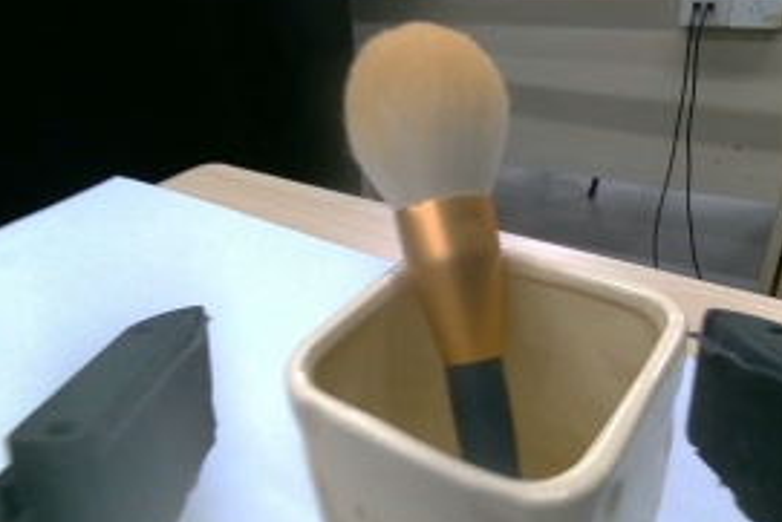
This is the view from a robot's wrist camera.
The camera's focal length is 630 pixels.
Exceeds 44 millimetres in width: the copper ferrule at (448, 223)? (Y/N)
N
How long is it, the copper ferrule at (448, 223)?
About 45 millimetres.
